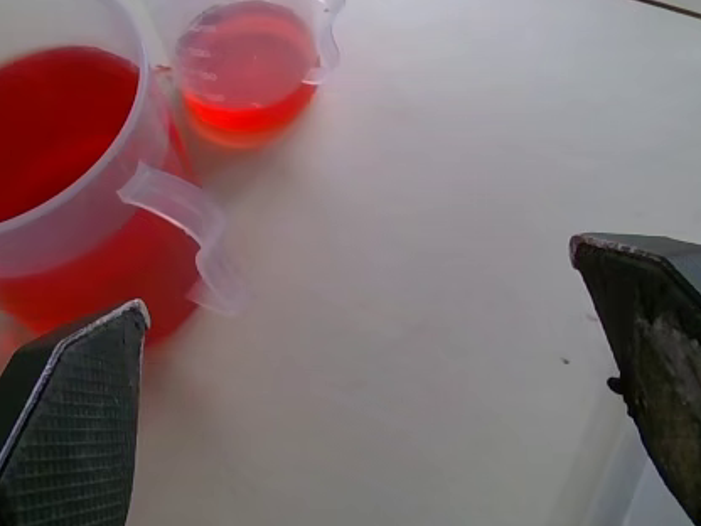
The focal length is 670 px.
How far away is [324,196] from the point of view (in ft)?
0.872

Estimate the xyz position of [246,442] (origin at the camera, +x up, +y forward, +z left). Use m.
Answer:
(-0.060, 0.223, 0.035)

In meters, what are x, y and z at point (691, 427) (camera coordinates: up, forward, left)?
(-0.018, 0.076, -0.037)

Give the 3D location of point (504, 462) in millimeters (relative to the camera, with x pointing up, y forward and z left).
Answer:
(-65, 222, -50)

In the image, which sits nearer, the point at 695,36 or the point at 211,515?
the point at 211,515

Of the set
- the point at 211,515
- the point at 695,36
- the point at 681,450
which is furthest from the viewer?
the point at 695,36

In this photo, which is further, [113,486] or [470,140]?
[470,140]

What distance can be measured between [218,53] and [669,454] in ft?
0.731

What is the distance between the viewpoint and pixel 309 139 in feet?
0.915

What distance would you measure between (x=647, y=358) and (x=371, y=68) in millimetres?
236

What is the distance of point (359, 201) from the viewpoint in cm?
26.6

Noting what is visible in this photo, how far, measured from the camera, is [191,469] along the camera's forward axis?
8.55 inches

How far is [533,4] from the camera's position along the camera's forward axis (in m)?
0.319

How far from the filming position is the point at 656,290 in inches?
3.18

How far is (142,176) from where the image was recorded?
0.609 feet

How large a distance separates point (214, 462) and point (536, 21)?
0.241m

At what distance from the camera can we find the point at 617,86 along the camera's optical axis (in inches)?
11.70

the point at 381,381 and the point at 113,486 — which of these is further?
the point at 381,381

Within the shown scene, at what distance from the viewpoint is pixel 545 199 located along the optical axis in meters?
0.269

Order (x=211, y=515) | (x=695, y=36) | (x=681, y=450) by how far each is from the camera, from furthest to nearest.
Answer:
(x=695, y=36) > (x=211, y=515) > (x=681, y=450)

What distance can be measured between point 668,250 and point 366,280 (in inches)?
6.74

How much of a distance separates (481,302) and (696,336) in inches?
6.91

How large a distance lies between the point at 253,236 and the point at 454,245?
0.252 feet
